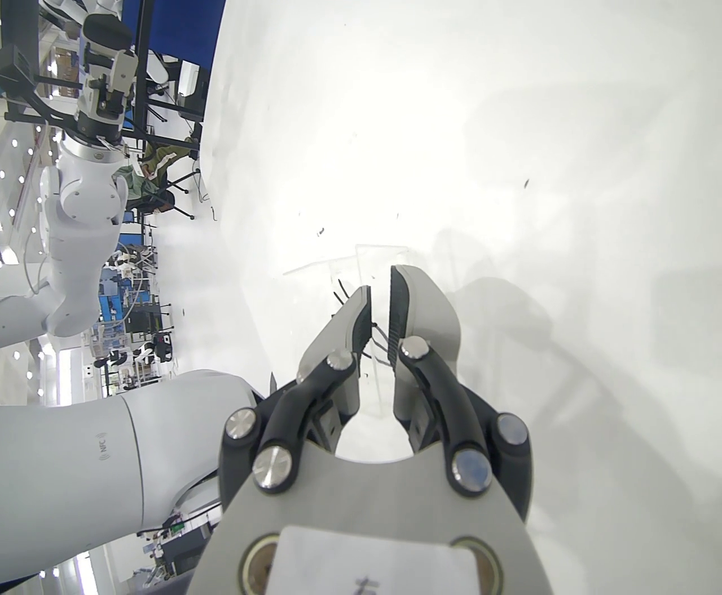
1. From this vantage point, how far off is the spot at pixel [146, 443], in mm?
about 357 mm
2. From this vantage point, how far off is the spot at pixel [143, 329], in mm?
about 3325 mm
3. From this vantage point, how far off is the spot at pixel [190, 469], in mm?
about 376 mm
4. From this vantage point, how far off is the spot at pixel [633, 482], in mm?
about 101 mm
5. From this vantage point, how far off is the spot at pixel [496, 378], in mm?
about 137 mm
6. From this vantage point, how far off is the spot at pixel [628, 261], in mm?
about 99 mm
